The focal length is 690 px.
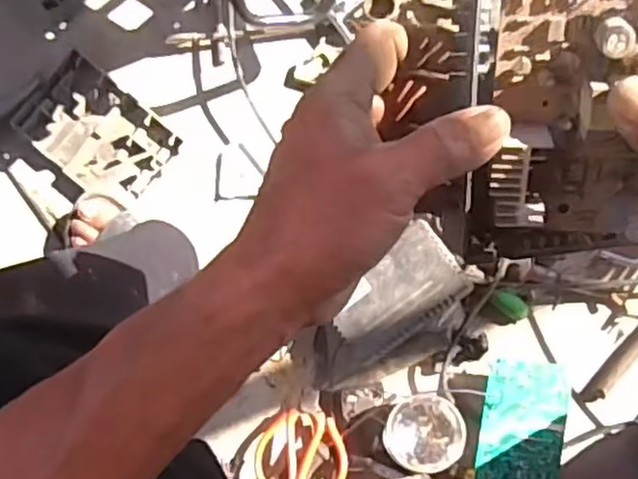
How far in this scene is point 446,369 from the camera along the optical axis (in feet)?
2.52

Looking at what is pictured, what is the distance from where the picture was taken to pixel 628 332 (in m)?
0.76

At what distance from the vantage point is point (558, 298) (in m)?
0.77

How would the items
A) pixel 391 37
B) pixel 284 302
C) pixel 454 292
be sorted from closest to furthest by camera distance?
1. pixel 284 302
2. pixel 391 37
3. pixel 454 292

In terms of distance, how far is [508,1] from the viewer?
298 mm

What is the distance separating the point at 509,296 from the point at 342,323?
0.20m

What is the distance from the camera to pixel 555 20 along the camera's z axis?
11.63 inches

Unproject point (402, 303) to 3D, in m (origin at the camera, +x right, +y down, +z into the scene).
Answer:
(0.090, 0.072, 0.739)

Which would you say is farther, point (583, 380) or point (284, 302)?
point (583, 380)

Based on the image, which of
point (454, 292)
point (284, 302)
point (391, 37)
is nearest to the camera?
point (284, 302)

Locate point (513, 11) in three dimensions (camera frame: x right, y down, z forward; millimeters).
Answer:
(81, -93, 299)

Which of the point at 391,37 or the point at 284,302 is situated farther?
the point at 391,37

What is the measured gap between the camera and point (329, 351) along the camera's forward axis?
810mm

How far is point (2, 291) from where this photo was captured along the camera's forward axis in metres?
0.44

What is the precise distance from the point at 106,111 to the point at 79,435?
0.69 meters

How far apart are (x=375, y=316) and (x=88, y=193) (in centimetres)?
38.4

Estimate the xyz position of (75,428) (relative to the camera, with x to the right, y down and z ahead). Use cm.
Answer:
(-9.9, 7.8, 27.4)

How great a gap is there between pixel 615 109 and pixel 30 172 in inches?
31.83

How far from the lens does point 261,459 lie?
78.6 centimetres

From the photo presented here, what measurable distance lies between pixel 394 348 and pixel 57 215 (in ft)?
1.55

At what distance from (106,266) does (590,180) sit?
1.294 ft

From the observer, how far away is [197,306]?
275mm
